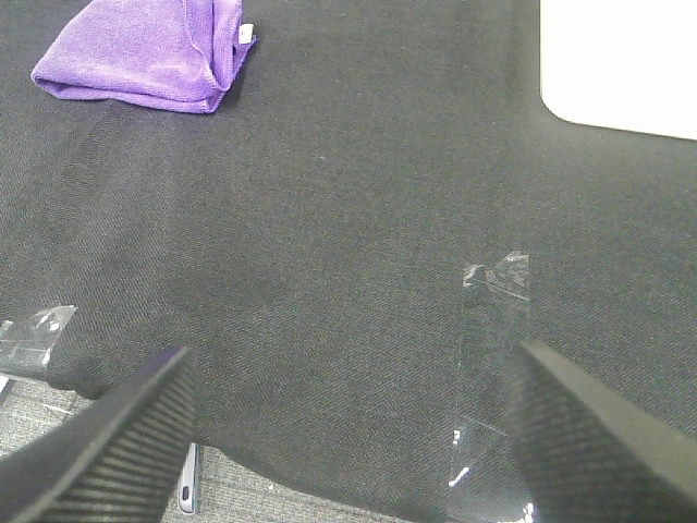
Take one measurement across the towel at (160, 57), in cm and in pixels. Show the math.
Actual size ≈ 17.8 cm
Opposite edges: (43, 57), (246, 57)
Size in the image = 246 - 43 = 203 px
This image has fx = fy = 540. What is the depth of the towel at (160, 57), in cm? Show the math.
Depth = focal length · actual size / size in the image = 540 · 17.8 / 203 = 47.3 cm
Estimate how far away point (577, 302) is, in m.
0.390
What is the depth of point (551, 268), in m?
0.405
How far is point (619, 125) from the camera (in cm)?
48.5
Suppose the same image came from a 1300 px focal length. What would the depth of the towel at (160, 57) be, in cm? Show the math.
Depth = focal length · actual size / size in the image = 1300 · 17.8 / 203 = 114.0 cm
